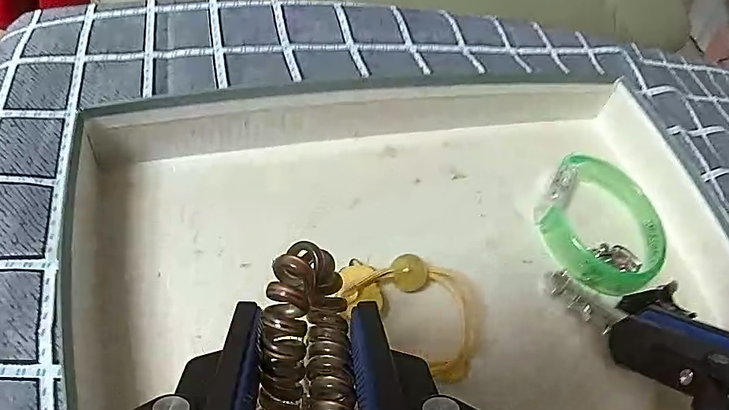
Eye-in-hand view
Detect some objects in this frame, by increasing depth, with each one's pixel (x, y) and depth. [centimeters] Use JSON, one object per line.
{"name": "yellow string bracelet", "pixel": [408, 273], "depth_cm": 16.9}
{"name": "green plastic bracelet", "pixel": [560, 238], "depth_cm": 18.9}

